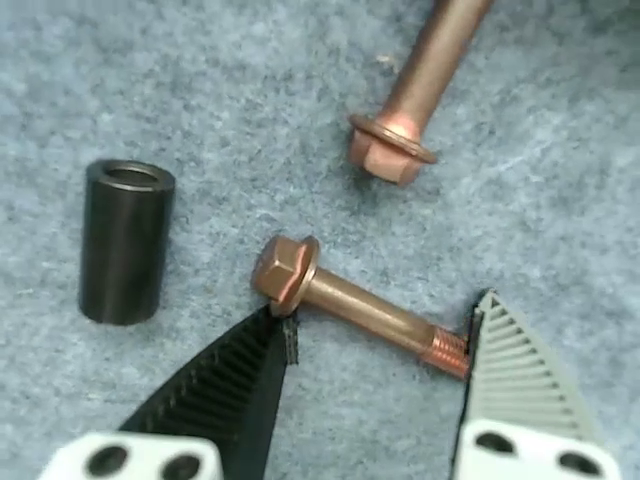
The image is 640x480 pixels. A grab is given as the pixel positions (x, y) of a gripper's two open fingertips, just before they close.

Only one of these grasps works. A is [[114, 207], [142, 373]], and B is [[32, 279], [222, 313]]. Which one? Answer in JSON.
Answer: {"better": "B", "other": "finger_hits_object"}

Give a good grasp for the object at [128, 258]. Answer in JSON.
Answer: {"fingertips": [[45, 218], [221, 253]]}

